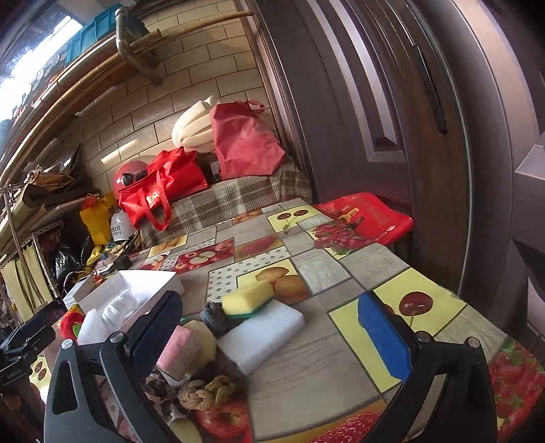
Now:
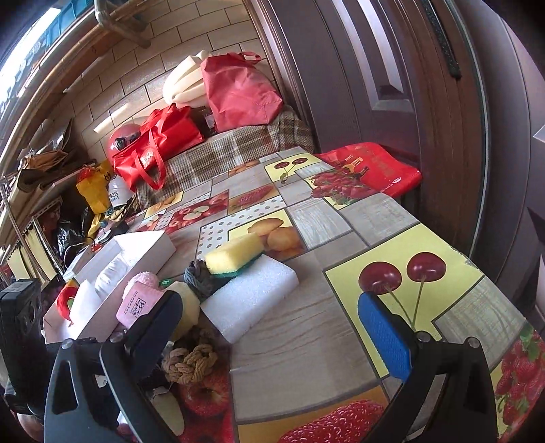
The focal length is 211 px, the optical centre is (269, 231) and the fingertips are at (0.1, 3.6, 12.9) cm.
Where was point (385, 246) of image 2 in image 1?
[380, 289]
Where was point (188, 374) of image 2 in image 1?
[209, 399]
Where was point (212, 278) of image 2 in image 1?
[227, 318]
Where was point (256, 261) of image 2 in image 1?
[267, 305]
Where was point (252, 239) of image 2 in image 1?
[265, 285]
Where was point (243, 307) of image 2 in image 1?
[257, 343]
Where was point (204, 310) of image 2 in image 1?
[220, 347]
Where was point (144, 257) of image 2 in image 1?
[156, 295]
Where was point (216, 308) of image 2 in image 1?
[231, 344]
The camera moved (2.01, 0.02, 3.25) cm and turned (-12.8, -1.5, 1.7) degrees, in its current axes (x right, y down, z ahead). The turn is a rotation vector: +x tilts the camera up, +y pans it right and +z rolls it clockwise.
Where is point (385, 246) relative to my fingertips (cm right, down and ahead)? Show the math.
Same point in image 1: (380, 289)
Lens distortion: too large to triangulate
Depth by eye ≈ 19.2 cm
Right of the camera ≈ 11.8 cm
Down from the camera ≈ 1.6 cm
From the fingertips = (right, down, depth) - fingertips = (11.8, 1.6, 19.2) - (0.1, 3.6, 12.9) = (11.7, -2.0, 6.3) cm
Would the fingertips close on that exact spot? no
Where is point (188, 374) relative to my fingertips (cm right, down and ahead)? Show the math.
Same point in image 1: (209, 399)
Lens distortion: too large to triangulate
Depth by eye ≈ 12.5 cm
Right of the camera ≈ -6.3 cm
Down from the camera ≈ 11.0 cm
From the fingertips = (right, down, depth) - fingertips = (-6.3, 11.0, 12.5) - (0.1, 3.6, 12.9) = (-6.4, 7.4, -0.4) cm
Would the fingertips close on that exact spot? no
